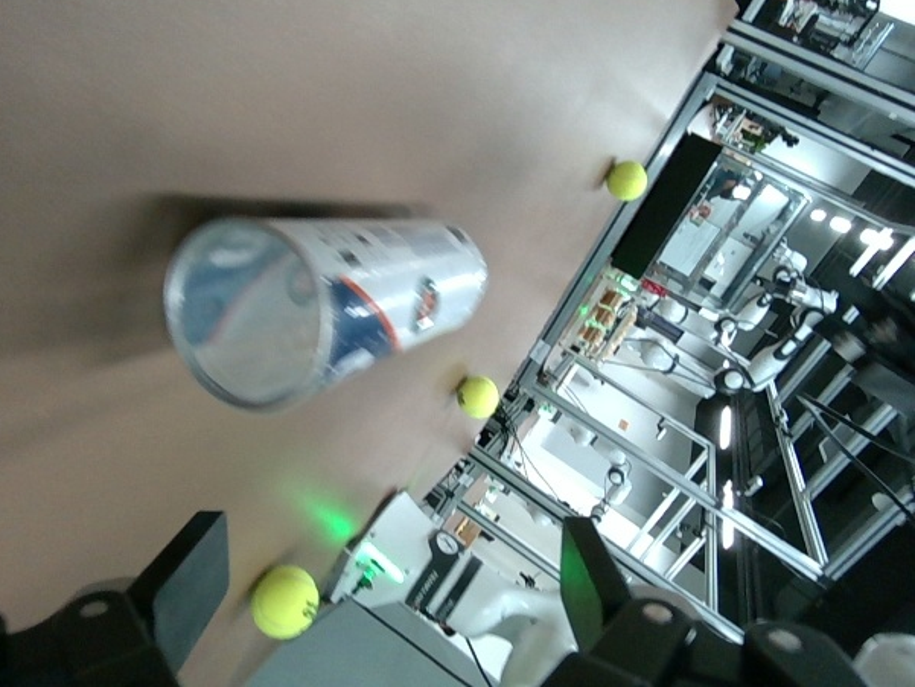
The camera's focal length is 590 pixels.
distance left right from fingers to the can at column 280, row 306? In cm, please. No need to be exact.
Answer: left: 5 cm
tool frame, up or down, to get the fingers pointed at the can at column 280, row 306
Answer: up
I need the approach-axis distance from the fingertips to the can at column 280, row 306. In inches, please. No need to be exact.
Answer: 3 in
